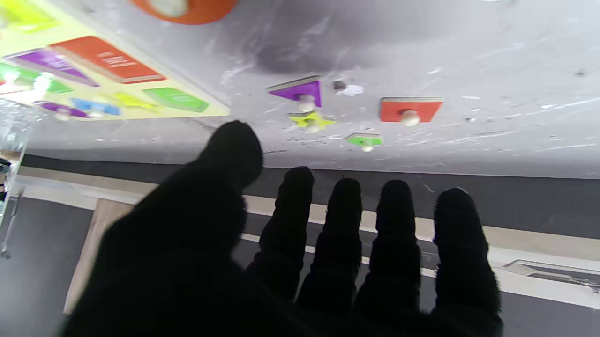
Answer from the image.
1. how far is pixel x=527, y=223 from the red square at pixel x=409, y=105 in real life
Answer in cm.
38.8
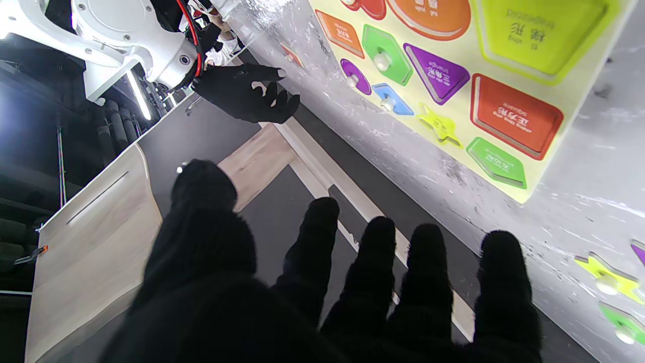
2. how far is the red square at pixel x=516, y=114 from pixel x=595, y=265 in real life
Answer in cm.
13.7
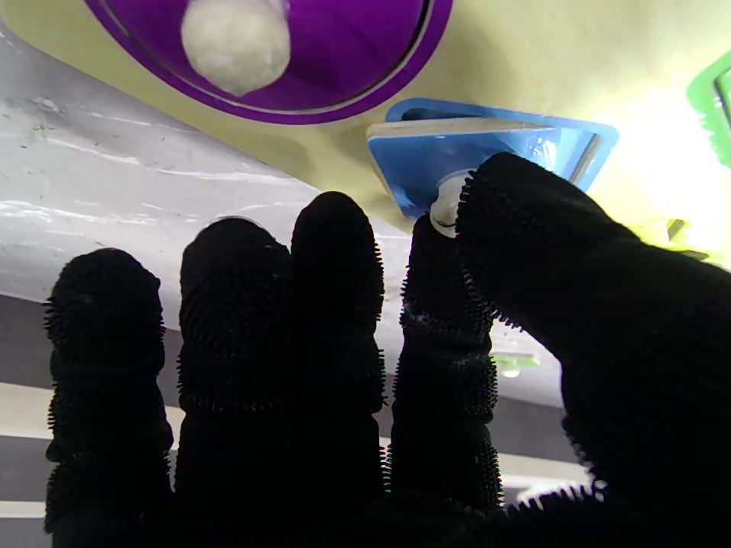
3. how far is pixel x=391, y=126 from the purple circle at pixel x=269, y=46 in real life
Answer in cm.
3.3
